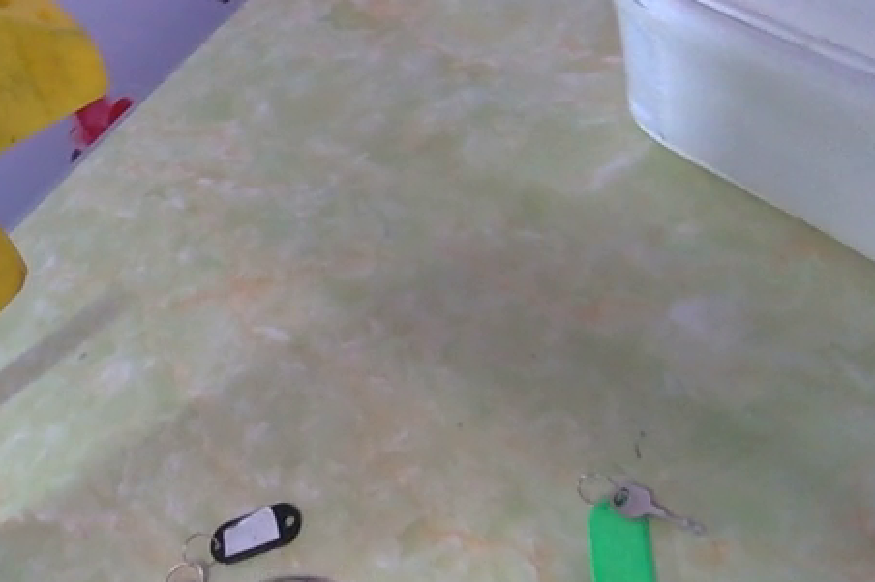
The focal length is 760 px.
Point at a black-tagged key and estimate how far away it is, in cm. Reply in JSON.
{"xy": [256, 534], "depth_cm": 36.4}
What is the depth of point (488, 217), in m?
0.41
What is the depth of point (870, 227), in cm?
29.2
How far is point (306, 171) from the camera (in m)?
0.49
